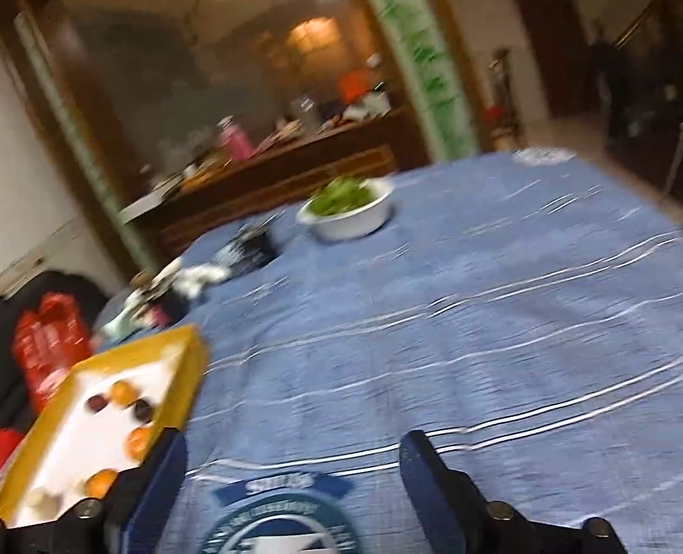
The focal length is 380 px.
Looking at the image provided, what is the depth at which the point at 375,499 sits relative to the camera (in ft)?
0.677

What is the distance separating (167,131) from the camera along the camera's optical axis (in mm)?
1493

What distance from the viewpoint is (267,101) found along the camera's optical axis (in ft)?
4.623

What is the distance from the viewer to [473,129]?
132.8 centimetres

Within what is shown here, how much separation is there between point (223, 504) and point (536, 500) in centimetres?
21.7

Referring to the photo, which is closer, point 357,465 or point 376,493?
point 376,493

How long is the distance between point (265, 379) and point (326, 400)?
0.078 metres

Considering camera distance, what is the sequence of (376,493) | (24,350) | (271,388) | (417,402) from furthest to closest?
1. (24,350)
2. (271,388)
3. (417,402)
4. (376,493)

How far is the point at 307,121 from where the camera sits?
4.165ft

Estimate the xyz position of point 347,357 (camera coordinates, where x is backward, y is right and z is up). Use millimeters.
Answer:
(-338, 6, -74)

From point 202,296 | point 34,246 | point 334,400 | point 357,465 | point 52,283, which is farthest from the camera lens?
point 34,246

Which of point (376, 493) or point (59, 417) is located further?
point (59, 417)

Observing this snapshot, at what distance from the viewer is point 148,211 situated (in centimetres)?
141.7

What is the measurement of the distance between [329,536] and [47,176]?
211.4 cm

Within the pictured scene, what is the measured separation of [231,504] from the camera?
22.6 cm

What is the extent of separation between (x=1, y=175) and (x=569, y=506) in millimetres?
2109

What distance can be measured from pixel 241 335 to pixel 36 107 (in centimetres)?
179.1

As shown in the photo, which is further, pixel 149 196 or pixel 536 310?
pixel 149 196

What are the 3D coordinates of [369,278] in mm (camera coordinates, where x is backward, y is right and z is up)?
(-449, 34, -1)

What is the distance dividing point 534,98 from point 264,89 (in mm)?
3888

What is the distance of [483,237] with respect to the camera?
17.56 inches

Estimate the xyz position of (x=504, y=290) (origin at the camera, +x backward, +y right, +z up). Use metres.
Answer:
(-0.349, 0.163, -0.008)

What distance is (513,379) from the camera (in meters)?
0.253
